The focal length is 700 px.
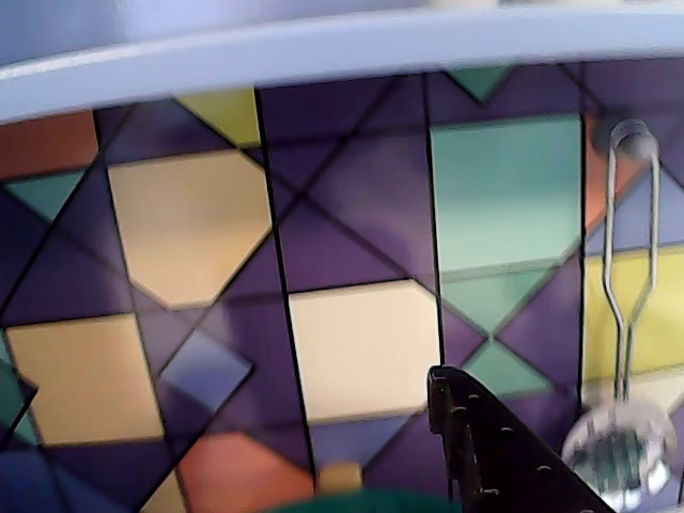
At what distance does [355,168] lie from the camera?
0.236m

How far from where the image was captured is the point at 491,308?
25.7cm

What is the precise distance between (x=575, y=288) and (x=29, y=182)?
0.196m

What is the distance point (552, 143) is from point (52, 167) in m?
0.169

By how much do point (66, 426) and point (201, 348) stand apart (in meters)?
0.064

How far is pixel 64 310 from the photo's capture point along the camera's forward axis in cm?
24.5

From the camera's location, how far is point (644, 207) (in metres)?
0.248

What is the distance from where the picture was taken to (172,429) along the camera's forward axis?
0.866 feet

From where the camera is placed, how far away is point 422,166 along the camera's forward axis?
237mm

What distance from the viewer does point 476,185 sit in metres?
0.241

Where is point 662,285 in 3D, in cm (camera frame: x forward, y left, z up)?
(25.9, -11.2, -1.3)

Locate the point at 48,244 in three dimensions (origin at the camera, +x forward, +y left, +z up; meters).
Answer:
(0.237, 0.110, 0.003)

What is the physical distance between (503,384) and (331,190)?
0.101m

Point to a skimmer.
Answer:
(620, 449)

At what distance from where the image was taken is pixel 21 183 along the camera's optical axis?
0.751 feet
